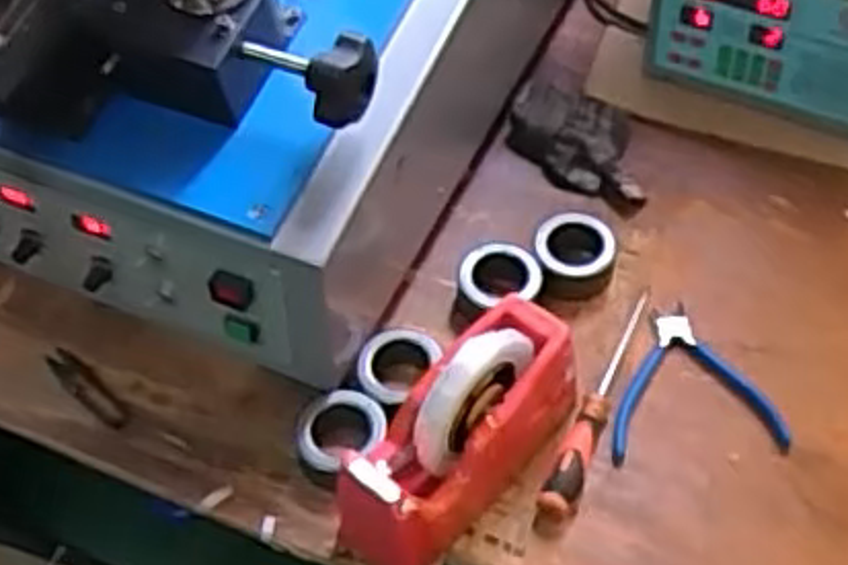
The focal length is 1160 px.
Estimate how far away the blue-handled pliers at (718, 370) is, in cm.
91.2
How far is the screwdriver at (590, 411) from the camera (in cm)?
89.6
